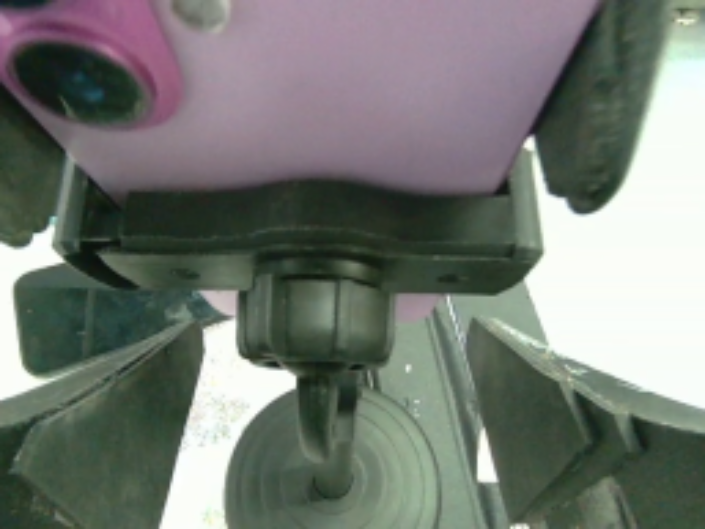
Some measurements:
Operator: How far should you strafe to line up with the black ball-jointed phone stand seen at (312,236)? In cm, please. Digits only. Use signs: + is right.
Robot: -0.2
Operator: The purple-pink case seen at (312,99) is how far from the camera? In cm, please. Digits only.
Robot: 6.0
